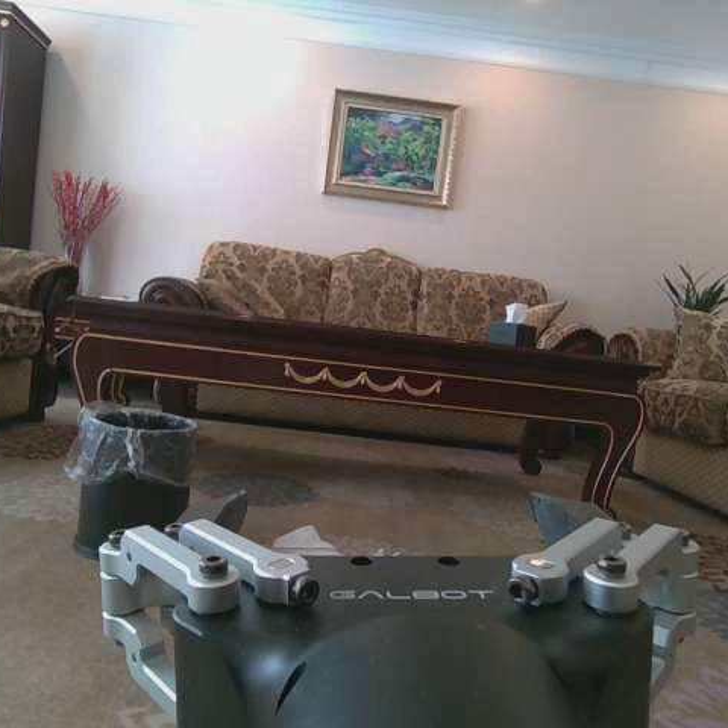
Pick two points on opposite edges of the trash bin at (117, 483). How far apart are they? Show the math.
Real span ≈ 24.1 cm
Edges: (68, 477), (189, 492)
Span in the image = √((189 - 68)² + (492 - 477)²) = 122 px
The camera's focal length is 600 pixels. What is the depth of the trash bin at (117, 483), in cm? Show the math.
Depth = focal length × real span / span in the image = 600 × 24.1 / 122 = 118.5 cm
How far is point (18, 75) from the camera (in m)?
3.40
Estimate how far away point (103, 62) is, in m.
3.69
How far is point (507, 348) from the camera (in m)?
1.70
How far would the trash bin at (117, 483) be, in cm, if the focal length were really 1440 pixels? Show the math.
Depth = focal length × real span / span in the image = 1440 × 24.1 / 122 = 284.5 cm
